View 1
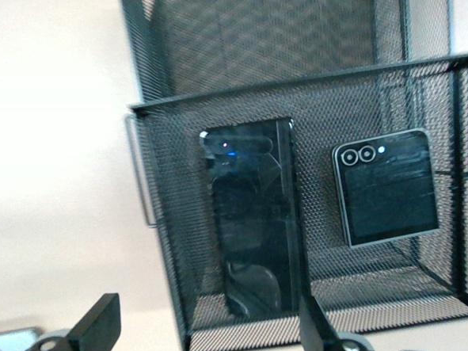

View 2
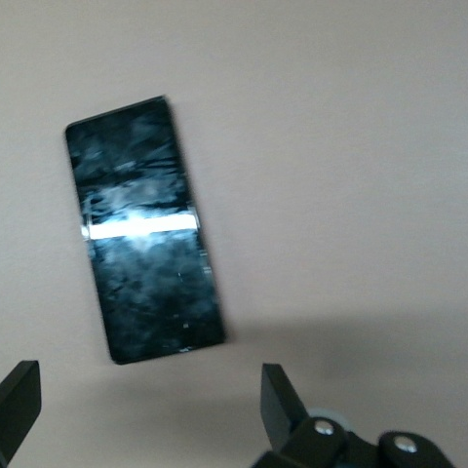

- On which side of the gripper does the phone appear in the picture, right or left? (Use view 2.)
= left
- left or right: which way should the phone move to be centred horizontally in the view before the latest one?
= left
